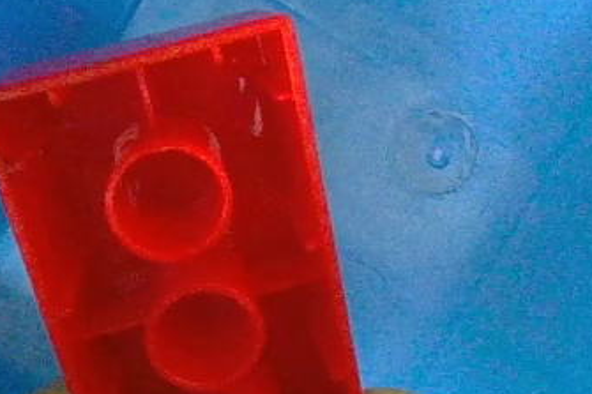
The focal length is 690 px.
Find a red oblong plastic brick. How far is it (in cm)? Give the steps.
Position in the image: (142, 147)
Edge pixels: (55, 344), (337, 272)
Size in pixels = sqrt((337 - 55)^2 + (344 - 272)^2) = 291 px
Actual size: about 3.1 cm
Distance = focal length * actual size / size in pixels = 690 * 3.1 / 291 = 7.4 cm
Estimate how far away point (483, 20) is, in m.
0.130
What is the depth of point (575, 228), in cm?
13.3
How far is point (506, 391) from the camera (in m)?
0.134
